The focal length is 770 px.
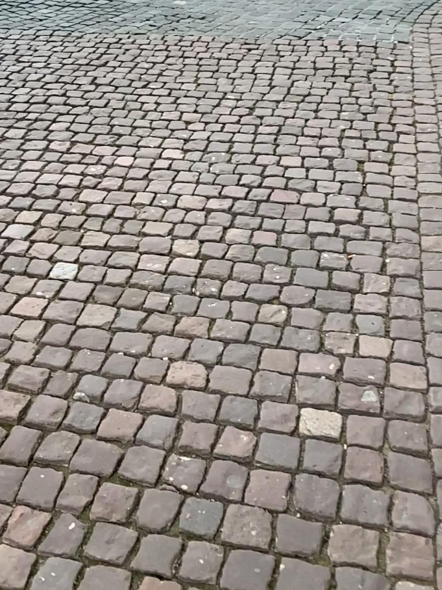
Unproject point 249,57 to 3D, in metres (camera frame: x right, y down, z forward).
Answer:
(0.18, -1.47, 4.64)

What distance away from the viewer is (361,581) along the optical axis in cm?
166

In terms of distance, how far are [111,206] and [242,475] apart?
146 centimetres

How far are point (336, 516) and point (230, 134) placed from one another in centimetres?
224

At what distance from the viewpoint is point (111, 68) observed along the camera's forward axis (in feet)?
14.7

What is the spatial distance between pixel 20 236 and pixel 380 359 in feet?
4.61

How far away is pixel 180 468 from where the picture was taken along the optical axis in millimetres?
1911

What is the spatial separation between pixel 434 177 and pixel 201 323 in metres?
1.37

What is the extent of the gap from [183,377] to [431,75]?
2.86 m

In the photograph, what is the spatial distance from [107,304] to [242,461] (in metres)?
0.78

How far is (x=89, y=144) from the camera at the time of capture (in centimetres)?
354

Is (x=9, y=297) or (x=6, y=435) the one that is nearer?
(x=6, y=435)

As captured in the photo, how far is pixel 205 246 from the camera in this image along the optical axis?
2771mm

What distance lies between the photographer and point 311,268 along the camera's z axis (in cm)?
265

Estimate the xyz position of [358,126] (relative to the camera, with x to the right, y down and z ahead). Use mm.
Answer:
(669, -818, 3696)

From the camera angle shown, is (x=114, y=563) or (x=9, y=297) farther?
(x=9, y=297)

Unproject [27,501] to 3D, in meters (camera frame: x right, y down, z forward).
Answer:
(-0.45, 0.48, 1.82)

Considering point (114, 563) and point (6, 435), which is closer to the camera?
point (114, 563)

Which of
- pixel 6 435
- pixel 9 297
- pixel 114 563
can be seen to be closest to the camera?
pixel 114 563

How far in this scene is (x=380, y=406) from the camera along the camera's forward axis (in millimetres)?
2085

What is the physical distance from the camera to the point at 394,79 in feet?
13.9

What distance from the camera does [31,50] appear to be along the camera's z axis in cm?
476

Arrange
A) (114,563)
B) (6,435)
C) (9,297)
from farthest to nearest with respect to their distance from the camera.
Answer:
(9,297) → (6,435) → (114,563)
